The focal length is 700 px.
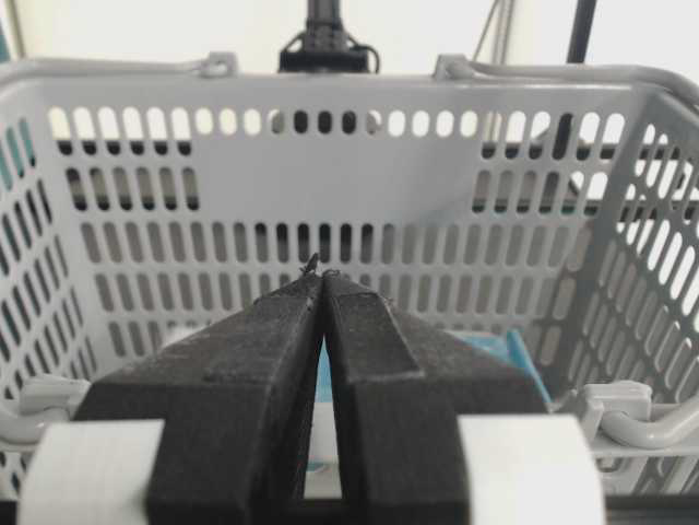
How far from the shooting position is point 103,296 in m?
0.59

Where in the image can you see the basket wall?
(329, 164)

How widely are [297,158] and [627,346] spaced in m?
0.27

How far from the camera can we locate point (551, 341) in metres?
0.59

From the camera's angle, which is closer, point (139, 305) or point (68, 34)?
point (139, 305)

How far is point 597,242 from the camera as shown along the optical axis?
536mm

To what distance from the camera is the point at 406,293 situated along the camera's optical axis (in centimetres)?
58.2

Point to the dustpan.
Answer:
(497,354)

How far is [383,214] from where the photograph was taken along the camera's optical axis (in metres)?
0.54

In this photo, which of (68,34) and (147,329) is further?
(68,34)

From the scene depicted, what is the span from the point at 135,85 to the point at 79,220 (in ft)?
0.41

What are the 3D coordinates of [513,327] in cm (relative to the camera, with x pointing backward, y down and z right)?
(-59.2, 5.9, 15.1)

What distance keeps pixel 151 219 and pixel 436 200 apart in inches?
8.75

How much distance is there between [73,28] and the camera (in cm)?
103.8

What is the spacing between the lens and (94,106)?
1.572 feet

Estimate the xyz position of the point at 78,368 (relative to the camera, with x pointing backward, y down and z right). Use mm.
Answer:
(-543, 86, -203)

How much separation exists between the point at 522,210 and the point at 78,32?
0.79 metres

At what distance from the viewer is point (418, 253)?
22.01 inches
